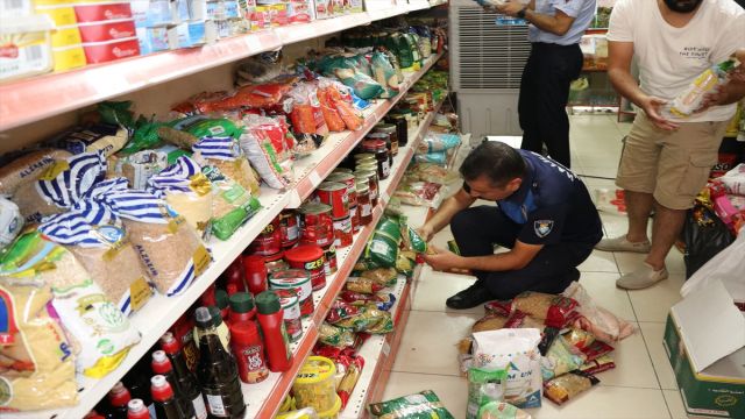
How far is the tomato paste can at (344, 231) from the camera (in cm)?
232.7
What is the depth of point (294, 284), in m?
1.79
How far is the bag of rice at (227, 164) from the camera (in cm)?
154.4
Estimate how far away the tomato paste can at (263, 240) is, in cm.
187.3
